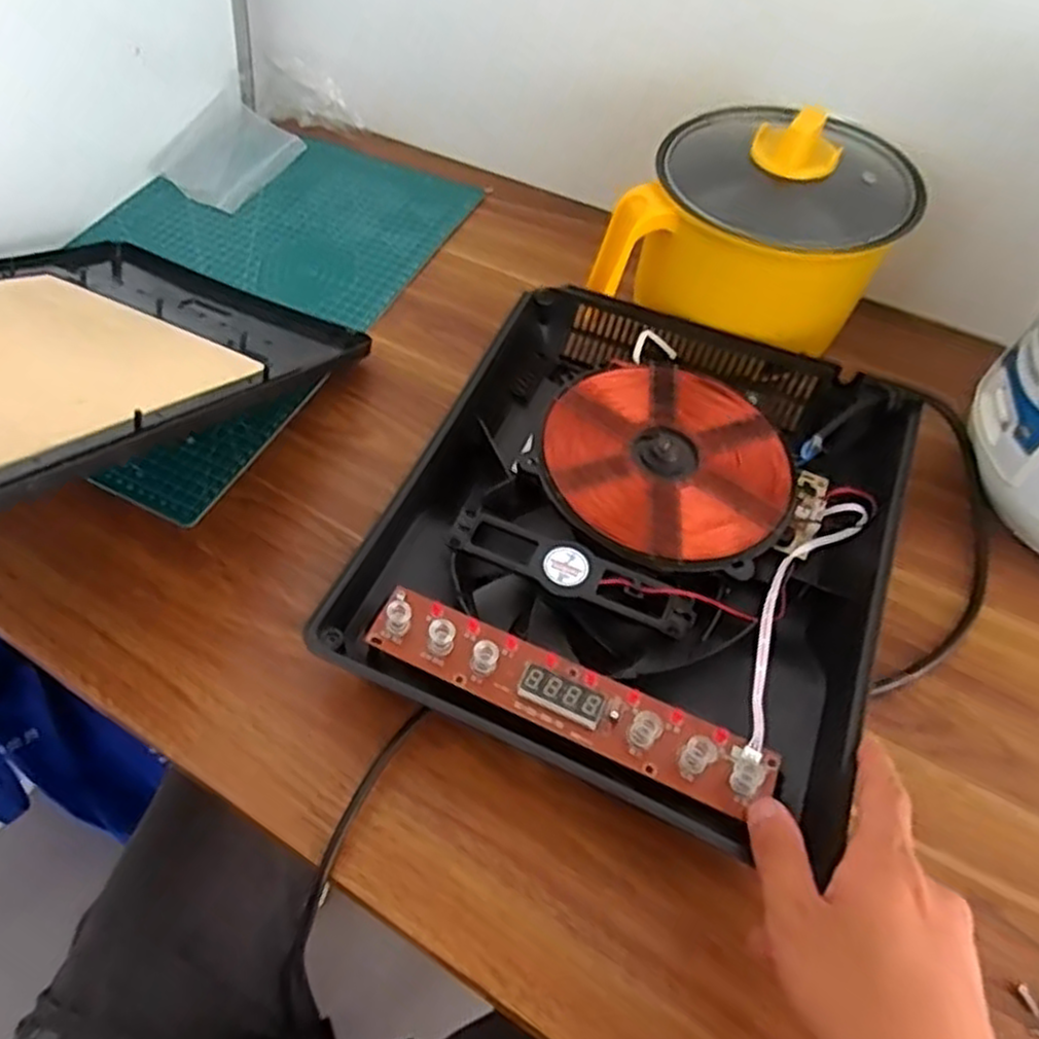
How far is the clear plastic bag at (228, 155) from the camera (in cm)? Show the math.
Endpoints: (186, 197), (265, 118)
True span: about 11.1 cm
Span in pixels = sqrt((265 - 186)^2 + (197 - 118)^2) = 112 px
Focal length: about 760 px
Depth = focal length * true span / span in pixels = 760 * 11.1 / 112 = 75.3 cm
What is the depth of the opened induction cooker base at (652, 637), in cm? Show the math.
Endpoints: (316, 609), (840, 859)
True span: about 36.0 cm
Span in pixels = sqrt((840 - 316)^2 + (859 - 609)^2) = 581 px
Depth = focal length * true span / span in pixels = 760 * 36.0 / 581 = 47.1 cm
